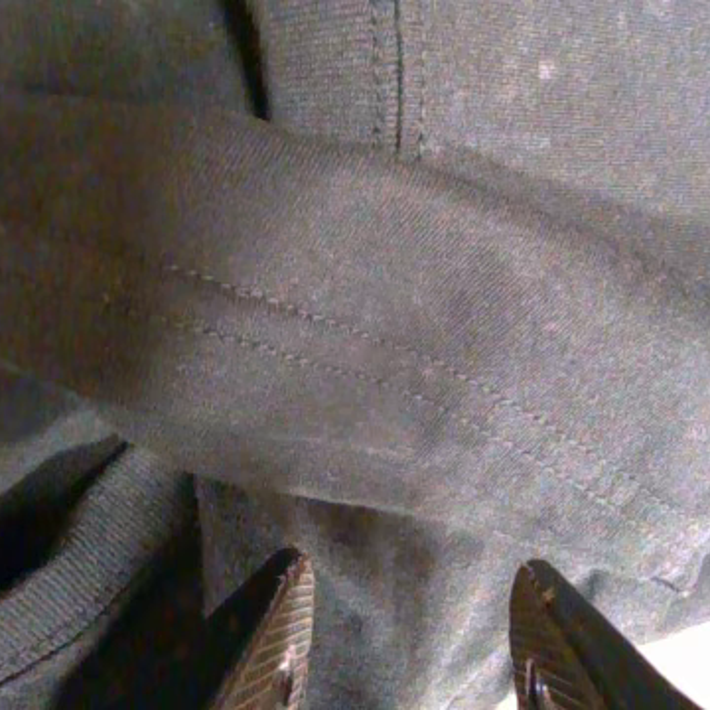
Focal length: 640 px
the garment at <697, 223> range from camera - 137 mm
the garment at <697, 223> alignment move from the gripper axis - right 61 mm, up 37 mm
